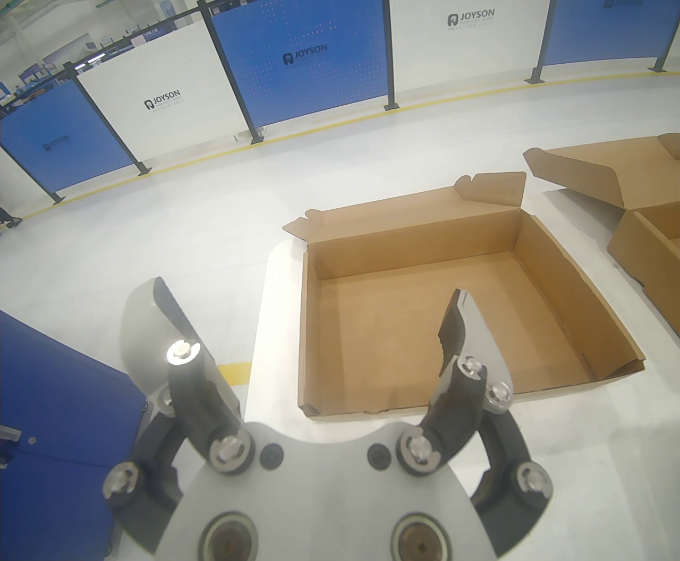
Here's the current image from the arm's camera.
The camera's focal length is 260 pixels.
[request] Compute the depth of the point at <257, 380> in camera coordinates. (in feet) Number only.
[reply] 1.1
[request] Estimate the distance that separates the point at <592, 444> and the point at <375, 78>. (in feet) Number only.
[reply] 10.4
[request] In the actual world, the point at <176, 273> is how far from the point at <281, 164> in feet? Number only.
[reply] 4.6
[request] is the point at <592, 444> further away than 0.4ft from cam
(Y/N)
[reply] Y
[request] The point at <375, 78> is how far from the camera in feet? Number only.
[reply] 8.2
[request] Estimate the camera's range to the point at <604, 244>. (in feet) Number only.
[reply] 1.1
